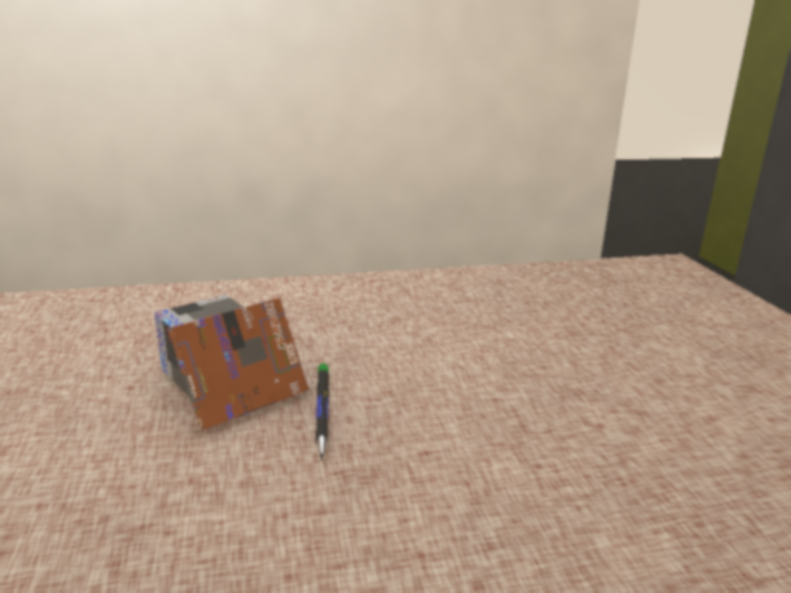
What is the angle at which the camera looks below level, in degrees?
23
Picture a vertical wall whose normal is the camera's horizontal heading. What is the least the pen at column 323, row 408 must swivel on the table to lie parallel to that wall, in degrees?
85
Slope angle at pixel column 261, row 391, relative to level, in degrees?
60
